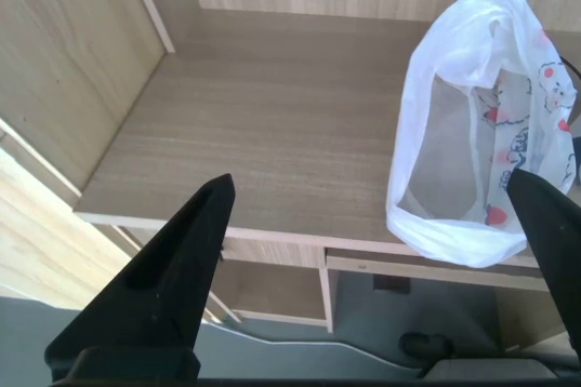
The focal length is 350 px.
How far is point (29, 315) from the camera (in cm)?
110.8
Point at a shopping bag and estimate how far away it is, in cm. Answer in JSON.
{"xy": [478, 127], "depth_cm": 51.2}
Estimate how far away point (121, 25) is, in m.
0.493
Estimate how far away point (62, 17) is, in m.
0.399
